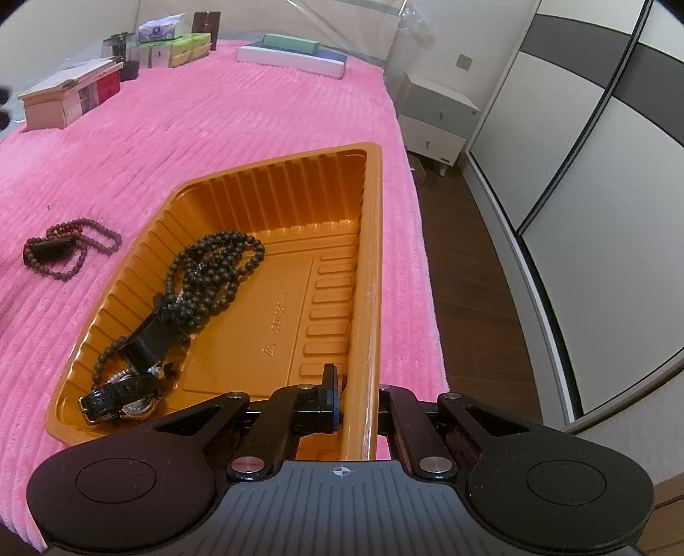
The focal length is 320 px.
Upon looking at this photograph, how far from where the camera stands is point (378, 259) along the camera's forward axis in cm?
15.5

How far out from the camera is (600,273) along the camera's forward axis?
2.671 feet

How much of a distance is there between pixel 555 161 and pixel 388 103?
2.733 feet

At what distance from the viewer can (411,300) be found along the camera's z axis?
12.64 inches

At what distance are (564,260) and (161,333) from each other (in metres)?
1.267

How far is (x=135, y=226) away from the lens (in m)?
0.290

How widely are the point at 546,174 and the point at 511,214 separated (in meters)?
0.289

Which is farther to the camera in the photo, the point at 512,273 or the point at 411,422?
the point at 512,273

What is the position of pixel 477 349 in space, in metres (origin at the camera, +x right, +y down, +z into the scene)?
(0.454, 0.183, 1.009)

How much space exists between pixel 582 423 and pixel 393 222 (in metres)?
0.923

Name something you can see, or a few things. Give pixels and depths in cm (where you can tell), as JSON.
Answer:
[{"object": "black wristwatch", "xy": [124, 394], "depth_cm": 15.1}, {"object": "reddish-brown bead necklace", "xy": [69, 248]}, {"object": "sliding wardrobe", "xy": [555, 150], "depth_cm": 104.7}, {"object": "flat white box", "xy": [291, 60], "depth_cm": 79.8}, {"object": "pink blanket", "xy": [193, 128], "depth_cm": 44.5}, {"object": "pale nightstand", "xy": [435, 124], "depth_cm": 148.1}]

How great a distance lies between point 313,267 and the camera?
253 millimetres

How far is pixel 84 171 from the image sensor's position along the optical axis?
32.3 centimetres

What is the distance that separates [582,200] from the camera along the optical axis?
2.974 ft

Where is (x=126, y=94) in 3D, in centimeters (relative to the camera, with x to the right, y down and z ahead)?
(-52.1, -47.9, 51.1)

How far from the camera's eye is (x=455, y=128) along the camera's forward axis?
1.483m

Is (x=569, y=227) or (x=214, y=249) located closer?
(x=214, y=249)

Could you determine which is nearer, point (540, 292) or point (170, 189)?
point (170, 189)
